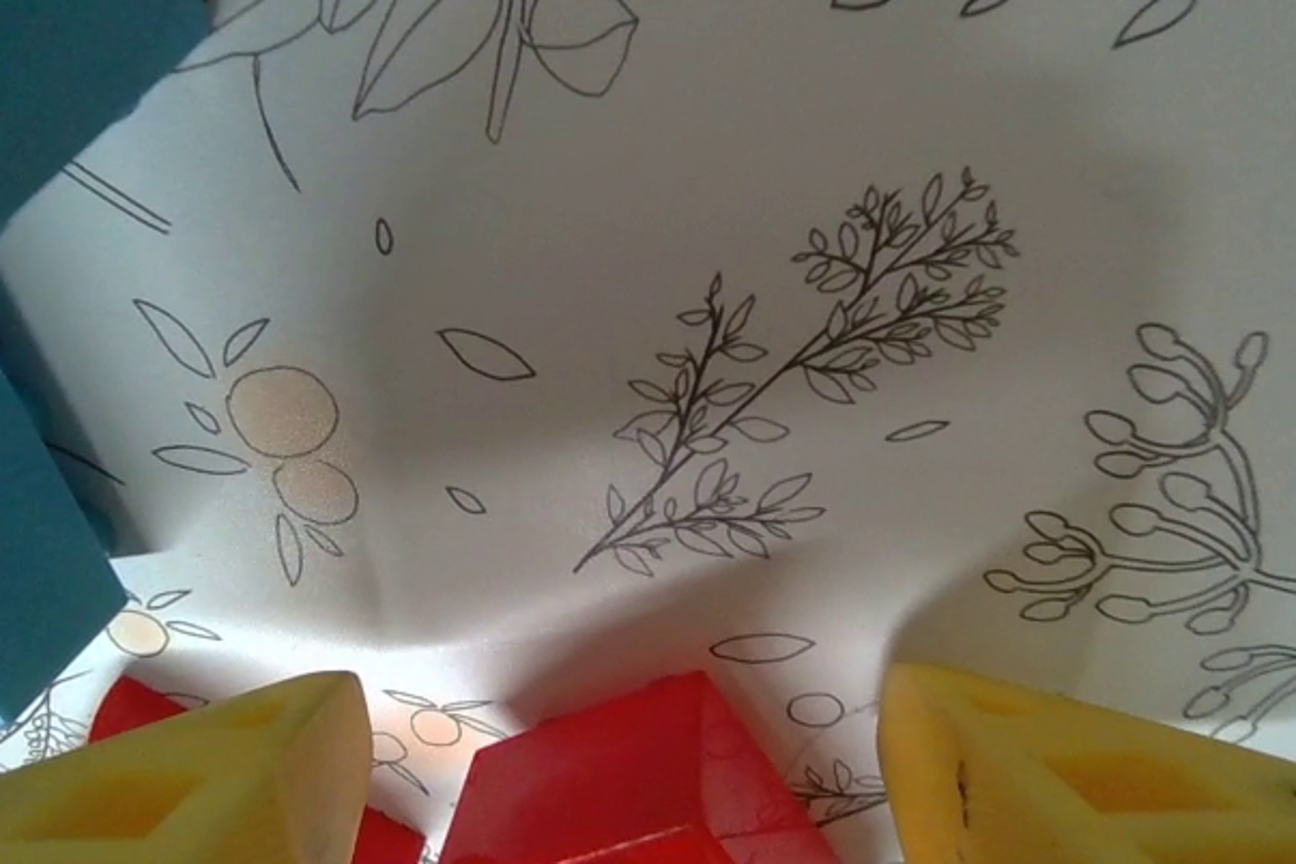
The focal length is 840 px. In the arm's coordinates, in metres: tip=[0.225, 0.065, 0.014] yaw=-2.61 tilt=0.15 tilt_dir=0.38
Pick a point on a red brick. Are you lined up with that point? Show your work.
Red brick: pixel (609, 813)
Going straight down, the gripper lands at: (625, 706)
Gap right in the image ≈ 0.000 m
Gap up in the image ≈ -0.001 m
Image right, in the arm's axes = (cos(yaw), sin(yaw)) = (cos(-2.61), sin(-2.61)) = (-0.862, -0.507)
Image up, in the arm's axes = (-sin(yaw), cos(yaw)) = (0.507, -0.862)
Move = gap right × image right + gap up × image up = 0.000 × (-0.862, -0.507) + (-0.001) × (0.507, -0.862) = (-0.001, 0.001) m
Goal = tip + move = (0.225, 0.065) + (-0.001, 0.001) = (0.224, 0.066) m
Length of the move = √((-0.001)² + 0.001²) = 0.001 m
Lined up (within 0.02 m)? 0.001 < 0.02, so yes
